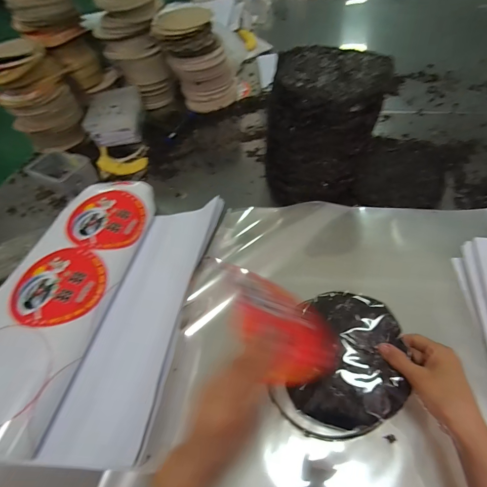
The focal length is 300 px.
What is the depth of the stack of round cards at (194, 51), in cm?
80.5
